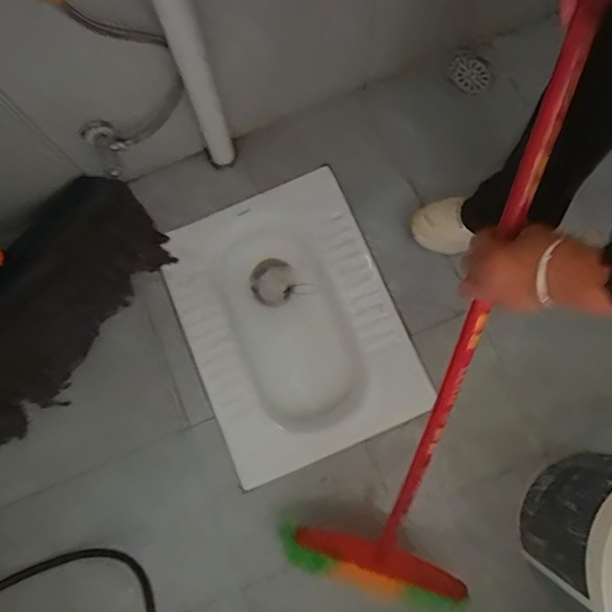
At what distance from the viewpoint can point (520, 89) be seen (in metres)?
1.12

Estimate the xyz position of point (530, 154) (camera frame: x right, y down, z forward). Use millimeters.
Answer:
(203, -137, 464)

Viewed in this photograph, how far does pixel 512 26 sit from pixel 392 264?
0.56 m

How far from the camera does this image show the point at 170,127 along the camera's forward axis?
35.89 inches

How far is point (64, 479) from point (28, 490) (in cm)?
6.3

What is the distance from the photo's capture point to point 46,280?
3.476 ft

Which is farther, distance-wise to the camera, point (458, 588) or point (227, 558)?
point (227, 558)

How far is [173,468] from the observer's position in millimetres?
962

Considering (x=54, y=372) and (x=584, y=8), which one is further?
(x=54, y=372)

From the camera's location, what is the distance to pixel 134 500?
0.94 meters

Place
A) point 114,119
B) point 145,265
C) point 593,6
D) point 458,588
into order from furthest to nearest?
1. point 145,265
2. point 114,119
3. point 458,588
4. point 593,6

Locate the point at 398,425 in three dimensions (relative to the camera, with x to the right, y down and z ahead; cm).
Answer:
(17.5, 22.4, 96.4)

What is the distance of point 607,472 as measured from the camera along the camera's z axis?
0.73 m

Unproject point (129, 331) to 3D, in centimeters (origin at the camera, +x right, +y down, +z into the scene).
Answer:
(-35.0, 5.2, 101.8)

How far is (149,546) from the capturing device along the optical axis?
3.058 ft

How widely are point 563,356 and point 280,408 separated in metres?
0.55

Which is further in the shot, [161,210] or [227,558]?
[161,210]

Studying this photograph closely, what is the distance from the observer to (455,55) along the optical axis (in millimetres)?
1049

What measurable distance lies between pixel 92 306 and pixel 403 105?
73.6 centimetres

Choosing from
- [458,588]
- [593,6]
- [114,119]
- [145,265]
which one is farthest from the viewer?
[145,265]

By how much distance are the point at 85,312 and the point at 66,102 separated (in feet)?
1.26

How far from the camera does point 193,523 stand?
0.96 meters

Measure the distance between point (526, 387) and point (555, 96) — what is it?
0.67m
